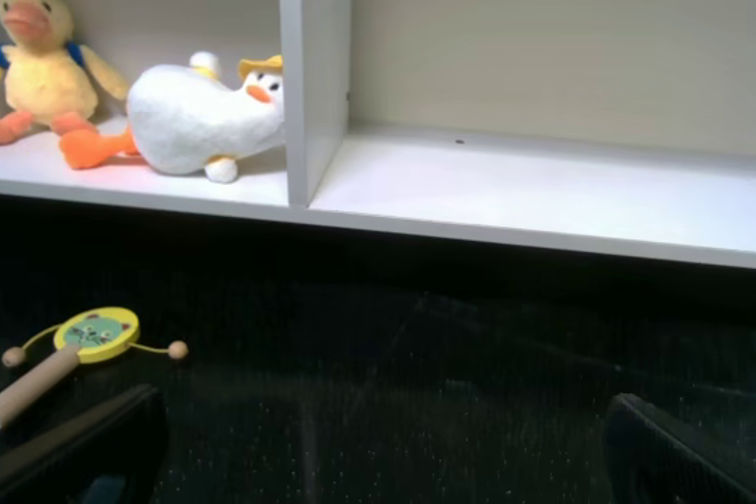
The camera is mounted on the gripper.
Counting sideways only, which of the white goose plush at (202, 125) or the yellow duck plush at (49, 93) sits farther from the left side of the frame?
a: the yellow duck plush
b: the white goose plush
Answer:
b
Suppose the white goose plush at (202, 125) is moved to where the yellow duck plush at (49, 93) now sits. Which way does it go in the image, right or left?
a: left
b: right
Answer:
a
